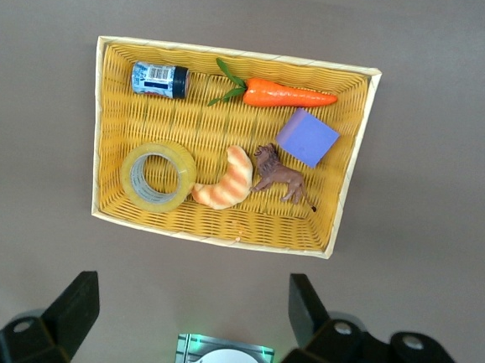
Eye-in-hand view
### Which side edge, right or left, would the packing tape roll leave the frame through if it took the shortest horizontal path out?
left

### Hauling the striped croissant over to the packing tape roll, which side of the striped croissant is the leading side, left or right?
left

